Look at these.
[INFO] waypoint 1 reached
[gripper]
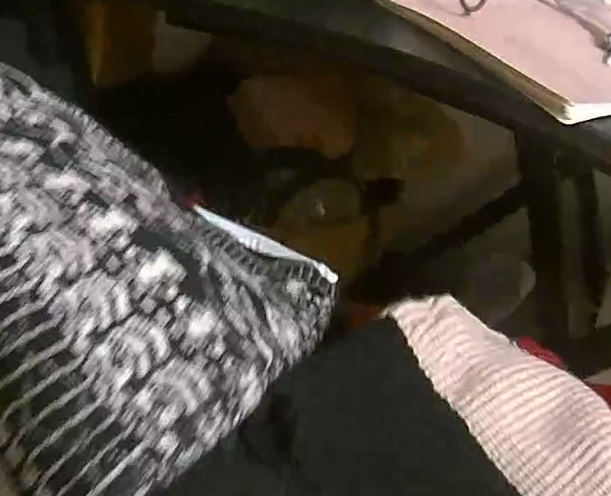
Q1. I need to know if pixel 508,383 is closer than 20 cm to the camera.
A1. no

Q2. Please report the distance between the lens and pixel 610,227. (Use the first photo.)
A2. 90.2 cm

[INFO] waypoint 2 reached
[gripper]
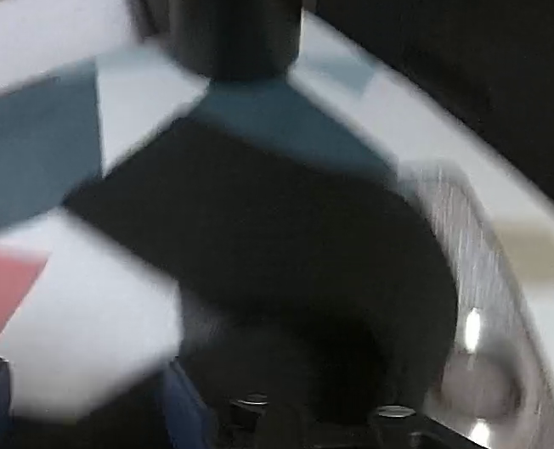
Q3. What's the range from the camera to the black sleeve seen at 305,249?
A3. 27.2 cm

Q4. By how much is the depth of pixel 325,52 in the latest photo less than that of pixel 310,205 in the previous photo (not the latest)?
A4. 38.1 cm

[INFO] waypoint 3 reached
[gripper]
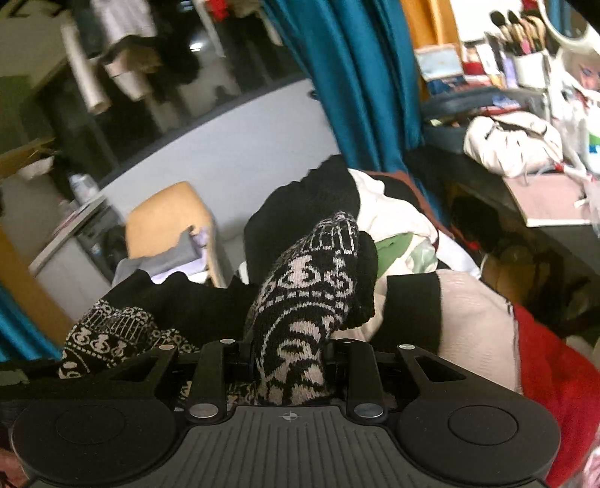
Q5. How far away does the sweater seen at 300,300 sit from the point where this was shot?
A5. 9.8 cm

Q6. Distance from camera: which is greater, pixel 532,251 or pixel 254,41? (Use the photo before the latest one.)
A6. pixel 254,41

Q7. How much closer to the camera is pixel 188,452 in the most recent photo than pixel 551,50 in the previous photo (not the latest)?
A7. 26.5 cm

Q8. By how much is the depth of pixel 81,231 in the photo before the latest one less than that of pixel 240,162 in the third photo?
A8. 187.2 cm

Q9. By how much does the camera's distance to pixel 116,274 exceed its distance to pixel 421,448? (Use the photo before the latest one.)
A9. 17.4 cm

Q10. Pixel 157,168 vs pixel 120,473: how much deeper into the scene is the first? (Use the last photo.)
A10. 201.8 cm

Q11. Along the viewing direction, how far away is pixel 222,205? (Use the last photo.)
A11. 231.8 cm

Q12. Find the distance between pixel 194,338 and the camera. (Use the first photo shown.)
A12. 17.4 cm

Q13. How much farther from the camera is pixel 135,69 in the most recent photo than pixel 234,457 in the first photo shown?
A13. 108.0 cm

